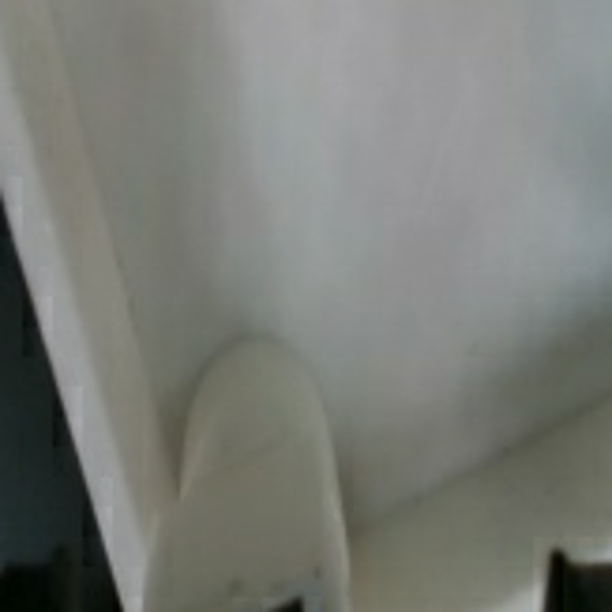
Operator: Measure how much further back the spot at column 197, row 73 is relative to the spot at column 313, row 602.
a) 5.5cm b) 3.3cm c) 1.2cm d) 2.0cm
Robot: b) 3.3cm
